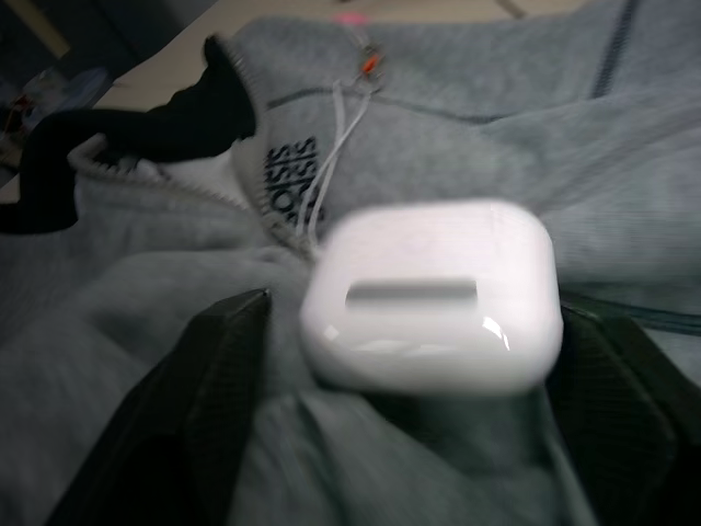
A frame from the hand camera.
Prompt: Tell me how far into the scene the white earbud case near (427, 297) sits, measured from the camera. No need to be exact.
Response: 8 cm

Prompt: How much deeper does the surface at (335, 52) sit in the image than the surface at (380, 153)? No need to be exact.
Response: 4 cm

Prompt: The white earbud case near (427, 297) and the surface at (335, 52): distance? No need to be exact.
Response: 19 cm

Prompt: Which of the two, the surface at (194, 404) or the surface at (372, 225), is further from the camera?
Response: The surface at (372, 225)

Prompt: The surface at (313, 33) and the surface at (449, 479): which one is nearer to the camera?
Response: The surface at (449, 479)

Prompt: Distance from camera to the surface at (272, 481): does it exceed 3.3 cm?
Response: Yes

